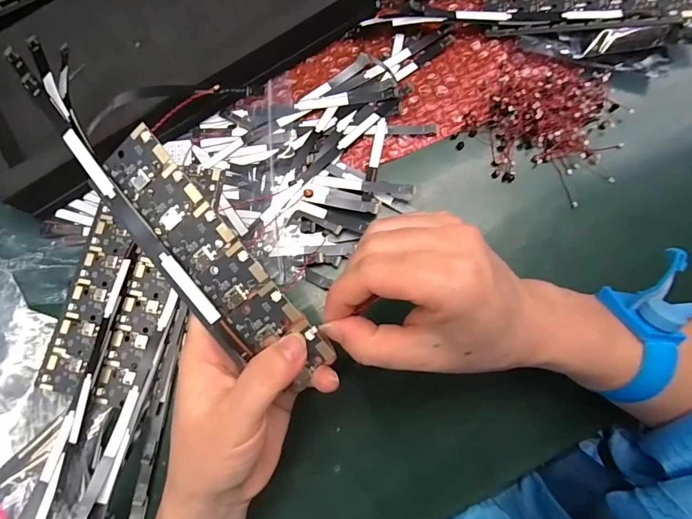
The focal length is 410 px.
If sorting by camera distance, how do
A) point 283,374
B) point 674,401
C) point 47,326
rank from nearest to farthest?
point 283,374 < point 674,401 < point 47,326

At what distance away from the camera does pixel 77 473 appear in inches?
9.13

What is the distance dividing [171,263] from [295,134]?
0.467 ft

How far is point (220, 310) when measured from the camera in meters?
0.179

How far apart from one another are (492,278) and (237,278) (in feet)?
0.339

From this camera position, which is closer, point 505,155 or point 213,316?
point 213,316

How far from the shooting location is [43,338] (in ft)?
0.801

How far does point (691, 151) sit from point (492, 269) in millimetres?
239

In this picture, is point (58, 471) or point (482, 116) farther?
point (482, 116)

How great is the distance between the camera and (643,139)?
290mm

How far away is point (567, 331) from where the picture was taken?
0.602ft

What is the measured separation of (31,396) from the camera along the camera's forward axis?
239 mm

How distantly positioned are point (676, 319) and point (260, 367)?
0.591 feet

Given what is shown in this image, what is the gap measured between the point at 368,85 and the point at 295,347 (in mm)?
205

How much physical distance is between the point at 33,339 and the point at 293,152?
8.10 inches

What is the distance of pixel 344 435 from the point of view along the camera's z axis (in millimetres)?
254

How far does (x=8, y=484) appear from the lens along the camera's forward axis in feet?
0.743

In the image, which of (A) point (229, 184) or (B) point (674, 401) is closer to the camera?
(B) point (674, 401)

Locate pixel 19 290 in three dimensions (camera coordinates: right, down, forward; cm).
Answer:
(-21.4, 2.0, 25.0)

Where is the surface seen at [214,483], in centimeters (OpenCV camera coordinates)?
(-5.4, 9.1, 16.6)

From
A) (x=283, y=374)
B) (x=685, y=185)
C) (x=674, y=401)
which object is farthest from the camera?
(x=685, y=185)

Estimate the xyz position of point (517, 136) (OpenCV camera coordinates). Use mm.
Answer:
(117, -85, 288)

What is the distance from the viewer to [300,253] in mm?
263
